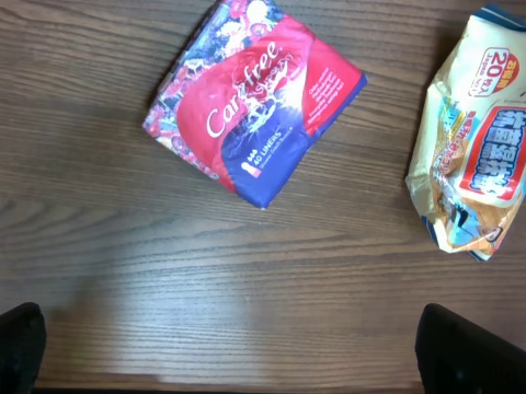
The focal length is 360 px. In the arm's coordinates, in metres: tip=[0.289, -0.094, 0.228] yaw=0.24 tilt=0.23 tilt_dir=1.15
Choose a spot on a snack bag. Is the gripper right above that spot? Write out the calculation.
Snack bag: pixel (498, 87)
Spot straight below the gripper: (186, 164)
Gap right in the picture ~ 0.259 m
Gap up in the picture ~ 0.070 m
Picture right, in the arm's axes = (cos(yaw), sin(yaw)) = (cos(0.24), sin(0.24)) = (0.971, 0.238)
Picture up, in the arm's axes = (-sin(yaw), cos(yaw)) = (-0.238, 0.971)
Move = gap right * picture right + gap up * picture up = 0.259 * (0.971, 0.238) + 0.070 * (-0.238, 0.971) = (0.235, 0.130) m
Goal = tip + move = (0.289, -0.094) + (0.235, 0.130) = (0.524, 0.036) m
Length of the move = sqrt(0.235**2 + 0.130**2) = 0.269 m
Lined up (within 0.02 m)? 0.269 >= 0.02, so no
